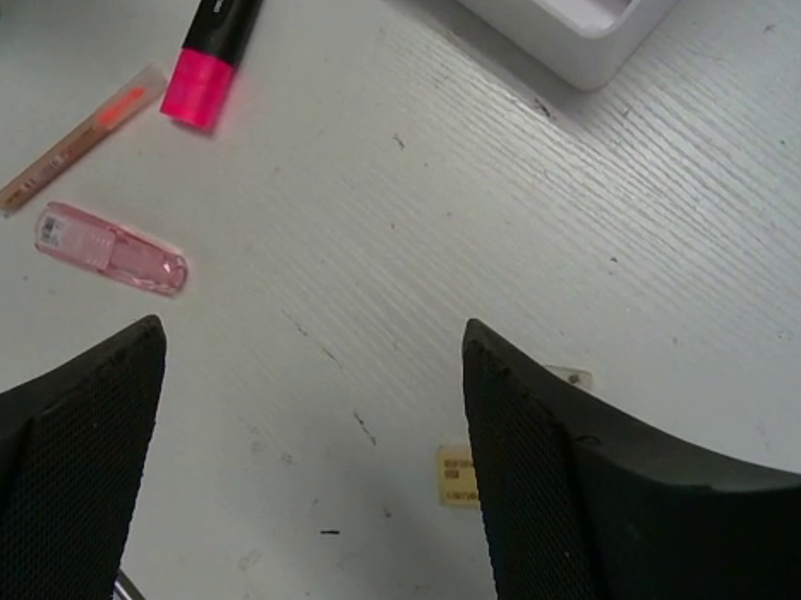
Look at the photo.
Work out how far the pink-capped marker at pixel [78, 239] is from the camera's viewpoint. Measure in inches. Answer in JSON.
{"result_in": 13}
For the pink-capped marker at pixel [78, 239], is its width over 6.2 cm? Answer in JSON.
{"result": false}
